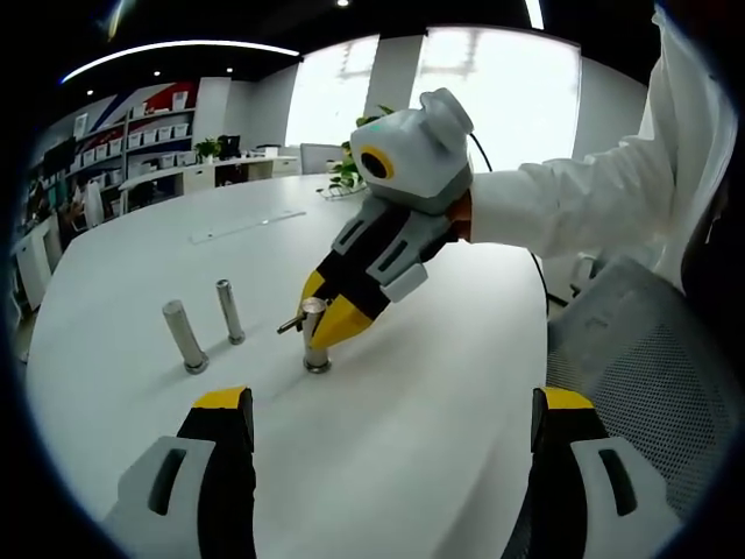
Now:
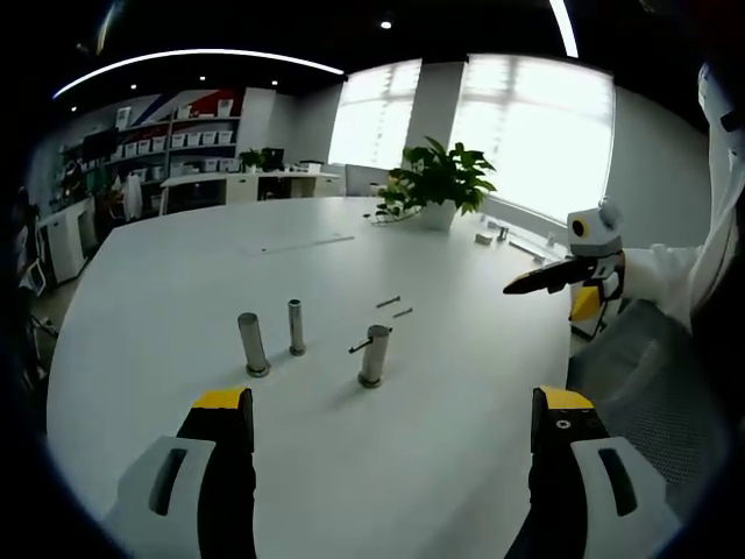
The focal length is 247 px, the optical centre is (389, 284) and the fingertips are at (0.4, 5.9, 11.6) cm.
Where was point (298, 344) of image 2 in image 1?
[235, 331]
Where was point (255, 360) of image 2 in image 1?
[189, 354]
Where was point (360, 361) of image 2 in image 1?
[302, 344]
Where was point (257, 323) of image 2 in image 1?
[184, 311]
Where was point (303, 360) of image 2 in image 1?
[241, 349]
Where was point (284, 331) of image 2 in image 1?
[220, 318]
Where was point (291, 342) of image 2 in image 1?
[228, 330]
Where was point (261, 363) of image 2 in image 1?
[197, 357]
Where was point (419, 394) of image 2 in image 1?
[376, 376]
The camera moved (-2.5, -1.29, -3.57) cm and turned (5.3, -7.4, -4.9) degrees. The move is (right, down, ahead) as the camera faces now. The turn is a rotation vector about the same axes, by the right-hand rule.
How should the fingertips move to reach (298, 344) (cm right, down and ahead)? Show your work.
In image 1: (235, 331)
Lens distortion: too large to triangulate
Depth ≈ 24.7 cm
Right of the camera ≈ -9.8 cm
Down from the camera ≈ 6.4 cm
From the fingertips = (right, down, depth) - fingertips = (-9.8, 6.4, 24.7) - (0.4, 5.9, 11.6) = (-10.2, 0.5, 13.1) cm
Between the fingers? no
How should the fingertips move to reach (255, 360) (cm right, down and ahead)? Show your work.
In image 1: (189, 354)
Lens distortion: too large to triangulate
Depth ≈ 20.3 cm
Right of the camera ≈ -12.8 cm
Down from the camera ≈ 7.2 cm
From the fingertips = (right, down, depth) - fingertips = (-12.8, 7.2, 20.3) - (0.4, 5.9, 11.6) = (-13.2, 1.3, 8.7) cm
Between the fingers? no
